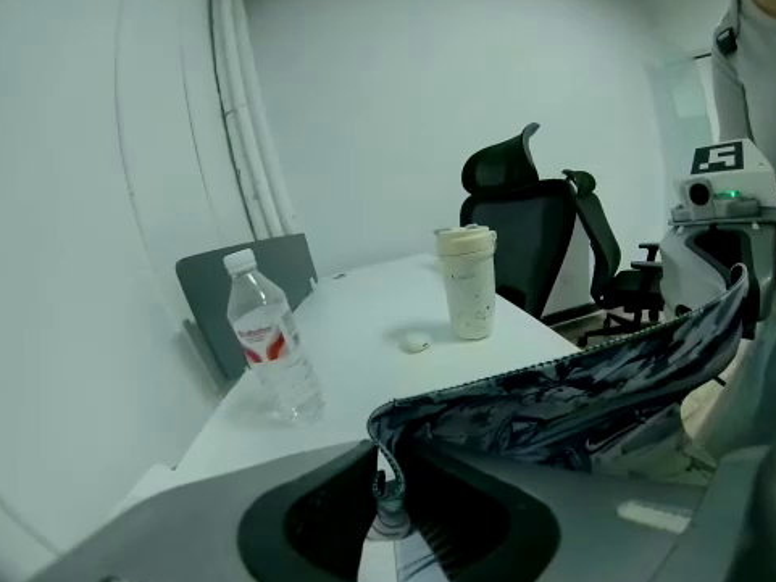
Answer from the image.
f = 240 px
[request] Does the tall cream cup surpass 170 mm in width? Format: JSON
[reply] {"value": false}
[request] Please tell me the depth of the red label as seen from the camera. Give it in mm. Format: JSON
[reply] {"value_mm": 242}
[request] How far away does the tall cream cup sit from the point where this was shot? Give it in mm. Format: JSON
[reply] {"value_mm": 352}
